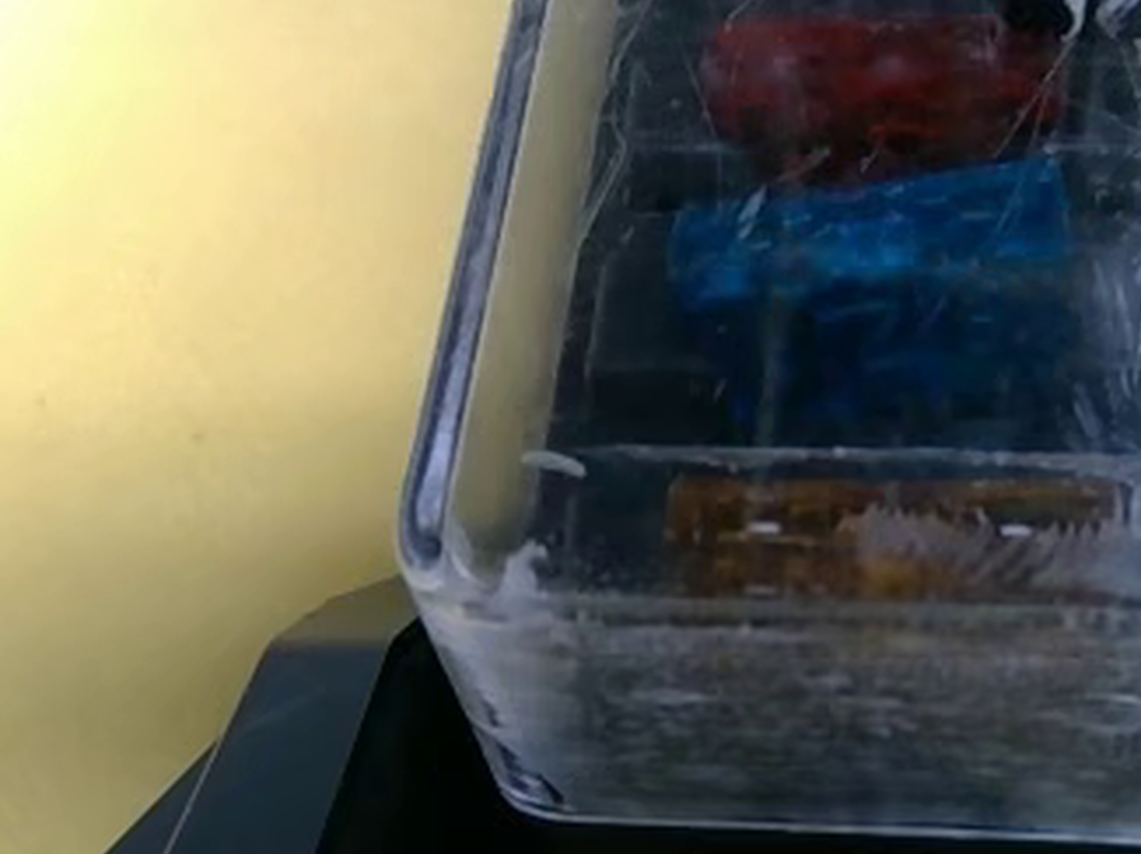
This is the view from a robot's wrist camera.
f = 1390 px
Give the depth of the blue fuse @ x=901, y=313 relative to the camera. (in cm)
~6.3 cm
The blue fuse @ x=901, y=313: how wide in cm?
~1.7 cm
